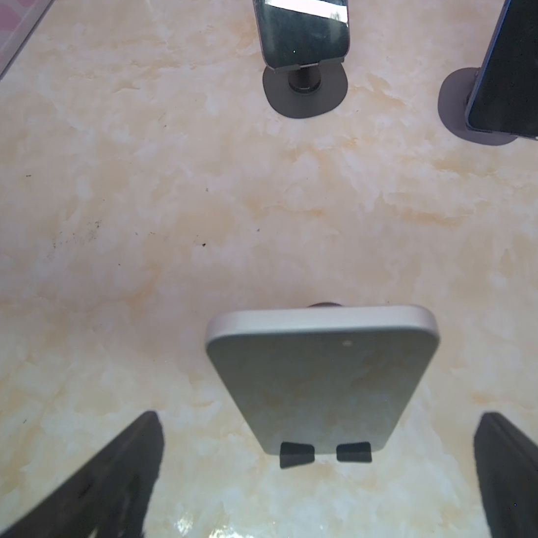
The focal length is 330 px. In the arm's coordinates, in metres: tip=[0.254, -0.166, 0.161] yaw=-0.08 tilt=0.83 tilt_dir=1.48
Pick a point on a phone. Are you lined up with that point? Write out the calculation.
Phone: pixel (320, 382)
Spot straight below the gripper: (313, 416)
Offset right in the image: about 0.002 m
Offset up in the image: about 0.012 m
Image right, in the arm's axes = (cos(yaw), sin(yaw)) = (cos(-0.08), sin(-0.08)) = (0.997, -0.080)
Image up, in the arm's axes = (-sin(yaw), cos(yaw)) = (0.080, 0.997)
Move = offset right * image right + offset up * image up = 0.002 * (0.997, -0.080) + 0.012 * (0.080, 0.997) = (0.003, 0.012) m
Target = tip + move = (0.254, -0.166) + (0.003, 0.012) = (0.257, -0.154) m
Distance to move = sqrt(0.003^2 + 0.012^2) = 0.012 m
Lined up (within 0.02 m)? 0.012 < 0.02, so yes
